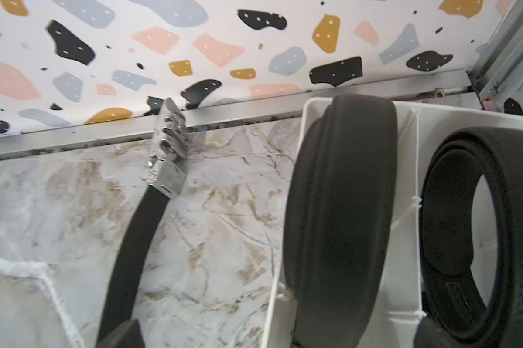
Operator: Measuring x from the photo's centre, increasing to the left, is the silver buckle's horizontal error negative or positive?
Robot: Positive.
Operator: Is the silver buckle lost if only the right half of the frame is kept?
Robot: Yes.
